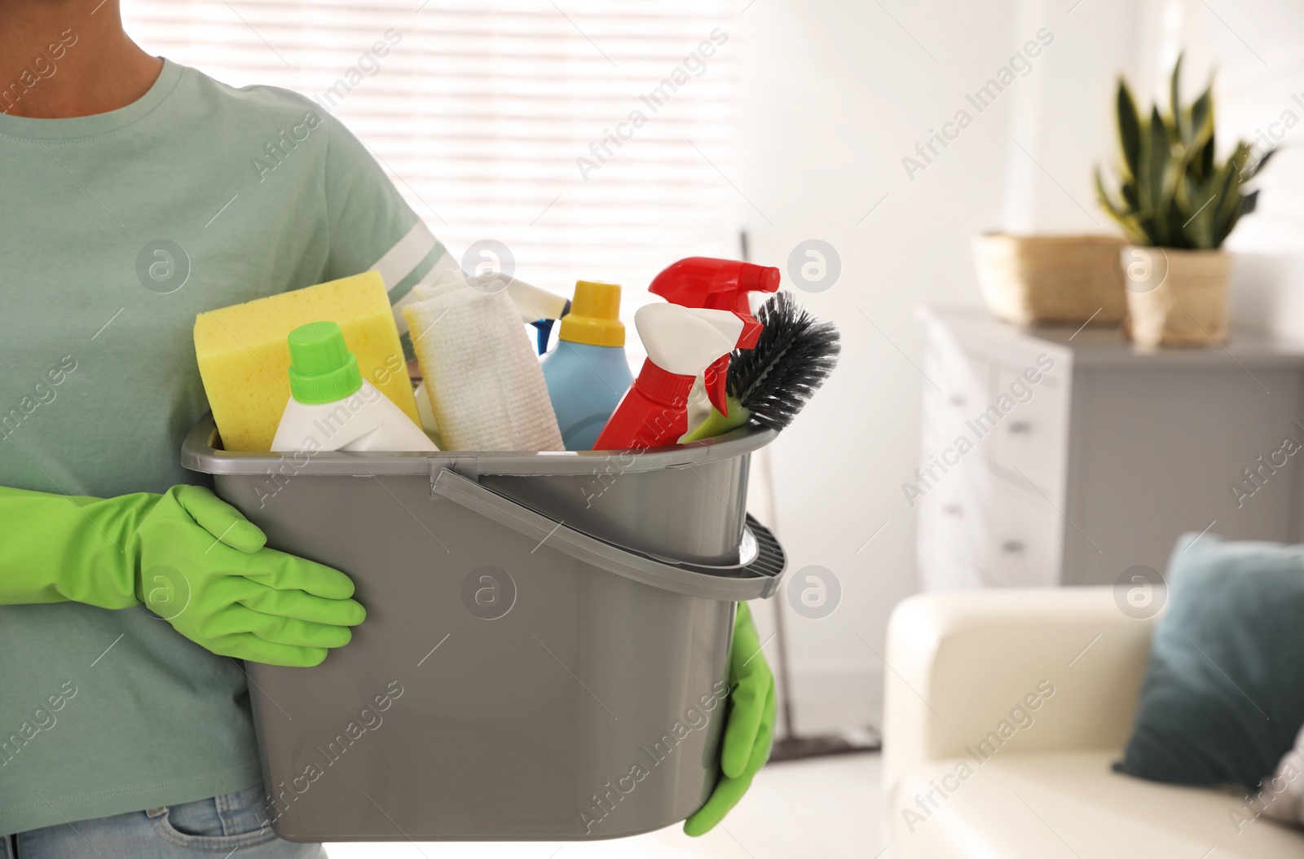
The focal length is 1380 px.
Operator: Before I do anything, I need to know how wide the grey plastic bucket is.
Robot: roughly 0.310 m
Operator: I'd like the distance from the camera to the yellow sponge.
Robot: roughly 0.802 m
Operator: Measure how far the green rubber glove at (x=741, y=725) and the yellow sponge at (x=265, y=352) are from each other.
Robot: roughly 0.379 m
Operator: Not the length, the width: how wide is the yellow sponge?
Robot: roughly 0.116 m
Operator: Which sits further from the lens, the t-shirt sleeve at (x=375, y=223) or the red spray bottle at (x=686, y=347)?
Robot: the t-shirt sleeve
